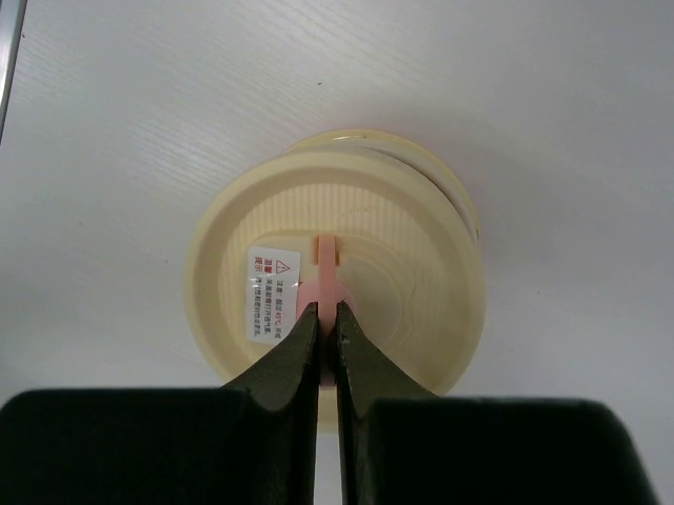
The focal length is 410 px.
The distance from the camera to pixel (258, 64) is 21.1 centimetres.
The distance from the camera to pixel (92, 84) is 22.3 centimetres.
The distance from the camera to pixel (91, 129) is 23.2 centimetres.
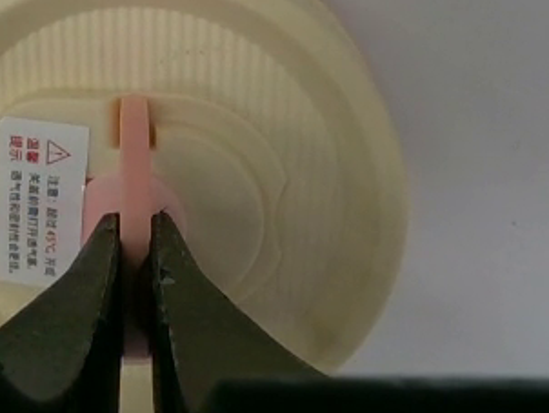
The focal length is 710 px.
The distance from the camera to pixel (466, 131) is 22.3 centimetres.
The distance from the camera to pixel (197, 144) is 14.5 centimetres.
The distance from the camera to pixel (293, 8) is 13.3 centimetres.
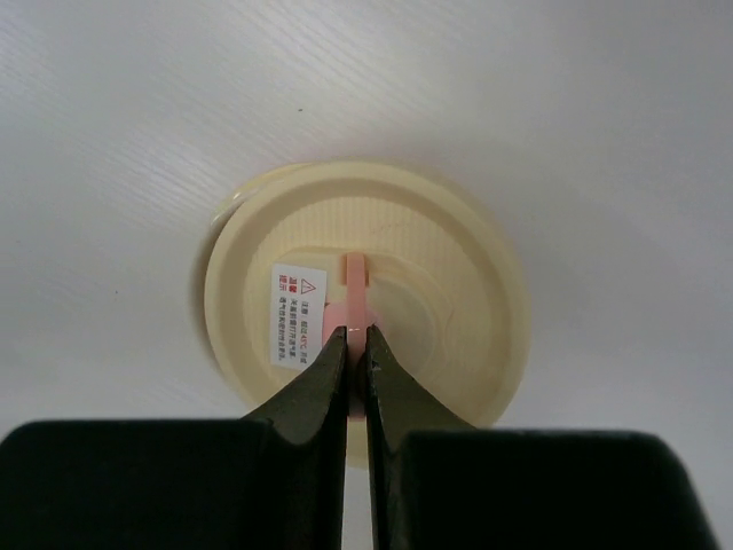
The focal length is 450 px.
The distance from the camera to pixel (718, 241) is 21.9 centimetres.
The distance from the camera to pixel (67, 139) is 22.1 centimetres.
The distance from the camera to pixel (2, 376) is 26.4 centimetres.
